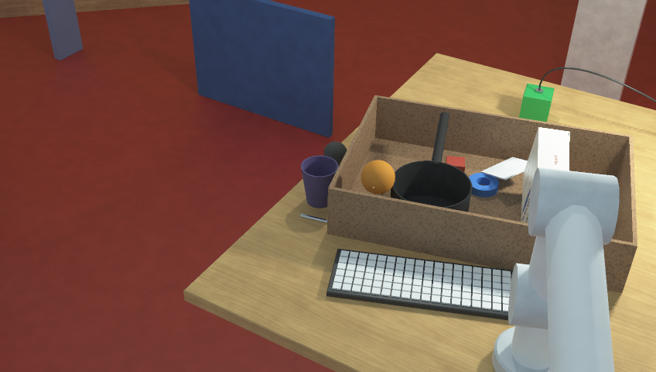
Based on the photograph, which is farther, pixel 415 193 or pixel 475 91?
pixel 475 91

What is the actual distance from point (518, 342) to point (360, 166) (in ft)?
2.13

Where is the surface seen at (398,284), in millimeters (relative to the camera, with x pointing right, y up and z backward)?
(135, -191, -1487)

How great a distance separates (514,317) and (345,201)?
1.536 ft

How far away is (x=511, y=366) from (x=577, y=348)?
0.39 metres

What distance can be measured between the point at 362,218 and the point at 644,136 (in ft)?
2.79

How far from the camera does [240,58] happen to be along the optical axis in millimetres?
3426

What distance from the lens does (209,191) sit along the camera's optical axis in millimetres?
3069

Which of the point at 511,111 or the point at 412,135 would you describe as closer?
the point at 412,135

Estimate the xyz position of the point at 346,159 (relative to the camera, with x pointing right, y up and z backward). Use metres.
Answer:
(0.041, 0.057, -1.652)

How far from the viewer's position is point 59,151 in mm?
3287

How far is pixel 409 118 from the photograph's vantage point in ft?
6.14

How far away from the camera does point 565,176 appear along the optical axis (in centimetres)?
110.2

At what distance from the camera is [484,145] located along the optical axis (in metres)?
1.85

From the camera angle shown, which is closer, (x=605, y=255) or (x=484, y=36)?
(x=605, y=255)

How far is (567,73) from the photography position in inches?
142.97

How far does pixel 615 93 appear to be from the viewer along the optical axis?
356.1cm

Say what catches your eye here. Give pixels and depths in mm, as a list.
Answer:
- tile (507,168): 1763 mm
- keyboard (421,284): 1490 mm
